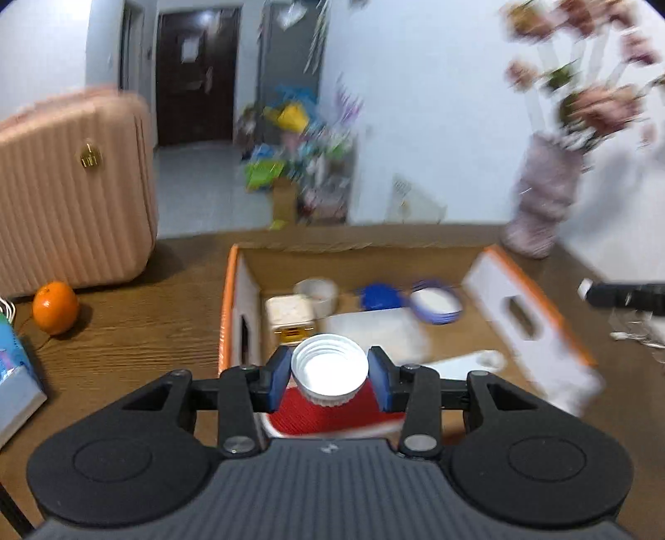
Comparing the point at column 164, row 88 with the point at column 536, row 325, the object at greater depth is the point at column 164, row 88.
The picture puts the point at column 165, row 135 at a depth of 372.3 cm.
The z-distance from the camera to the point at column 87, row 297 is 31.9 cm.
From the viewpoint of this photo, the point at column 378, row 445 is 5.7 cm away.
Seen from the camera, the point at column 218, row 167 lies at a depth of 315.6 cm.
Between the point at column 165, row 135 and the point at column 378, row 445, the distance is 486.7 cm.
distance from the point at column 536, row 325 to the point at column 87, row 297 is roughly 56.1 cm
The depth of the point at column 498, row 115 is 80.5 cm.
